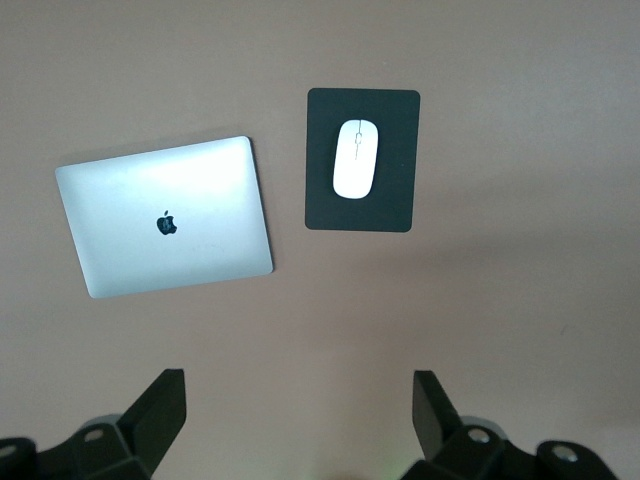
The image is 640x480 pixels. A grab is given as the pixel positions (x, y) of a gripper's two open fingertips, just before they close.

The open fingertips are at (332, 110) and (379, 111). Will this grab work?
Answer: No

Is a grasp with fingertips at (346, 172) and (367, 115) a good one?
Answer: No

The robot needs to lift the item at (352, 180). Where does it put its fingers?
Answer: [[328, 156], [380, 162]]

